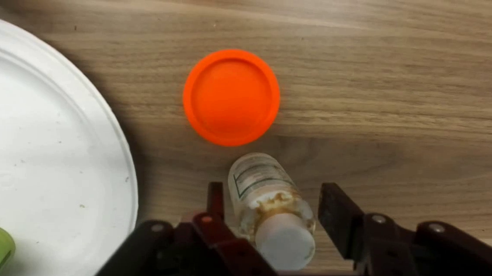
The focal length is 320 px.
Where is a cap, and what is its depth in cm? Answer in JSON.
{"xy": [286, 243], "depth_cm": 14.6}
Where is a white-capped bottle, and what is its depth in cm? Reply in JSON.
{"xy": [266, 203], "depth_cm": 16.1}
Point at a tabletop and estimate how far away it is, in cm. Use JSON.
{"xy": [370, 87], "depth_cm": 22.3}
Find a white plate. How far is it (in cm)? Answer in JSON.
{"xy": [53, 143], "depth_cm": 22.4}
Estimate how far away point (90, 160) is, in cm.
22.9
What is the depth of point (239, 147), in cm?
23.3
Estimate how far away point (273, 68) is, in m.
0.216
